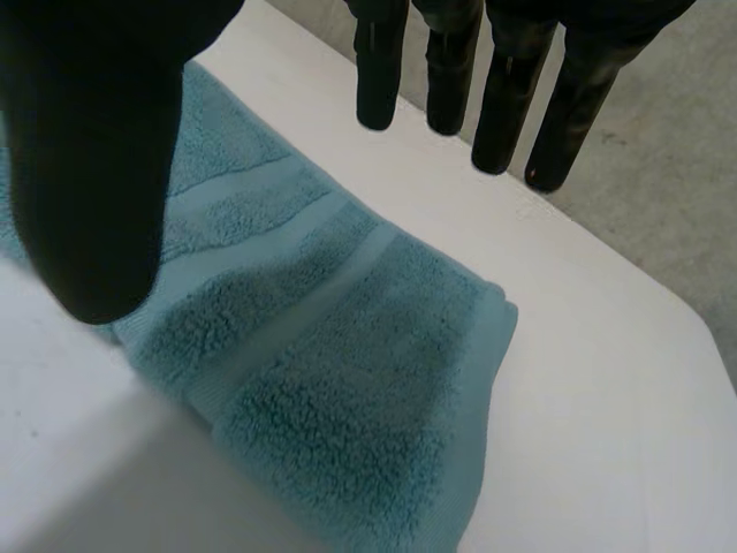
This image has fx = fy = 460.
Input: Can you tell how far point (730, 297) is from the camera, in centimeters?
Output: 56.6
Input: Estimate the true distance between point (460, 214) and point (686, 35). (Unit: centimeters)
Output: 34.3
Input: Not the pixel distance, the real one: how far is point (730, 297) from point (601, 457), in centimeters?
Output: 46.0
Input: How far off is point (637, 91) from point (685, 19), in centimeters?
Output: 7.9
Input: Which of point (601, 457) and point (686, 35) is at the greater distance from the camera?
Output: point (686, 35)
